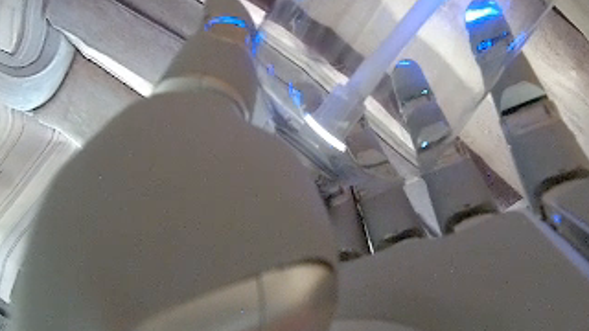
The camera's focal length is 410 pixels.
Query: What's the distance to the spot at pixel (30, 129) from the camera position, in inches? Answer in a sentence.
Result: The spot at pixel (30, 129) is at a depth of 26.3 inches.
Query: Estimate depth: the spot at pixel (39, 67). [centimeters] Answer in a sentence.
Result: In camera coordinates, the spot at pixel (39, 67) has a depth of 57.3 centimeters.
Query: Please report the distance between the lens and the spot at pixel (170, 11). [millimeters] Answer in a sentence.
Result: The spot at pixel (170, 11) appears at a camera distance of 486 millimeters.
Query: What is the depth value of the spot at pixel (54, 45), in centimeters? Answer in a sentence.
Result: The camera sees the spot at pixel (54, 45) at a depth of 53.9 centimeters.
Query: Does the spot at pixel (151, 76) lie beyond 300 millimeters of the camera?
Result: Yes.
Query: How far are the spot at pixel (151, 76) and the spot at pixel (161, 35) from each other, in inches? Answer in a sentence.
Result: The 3D distance between the spot at pixel (151, 76) and the spot at pixel (161, 35) comes to 2.5 inches.
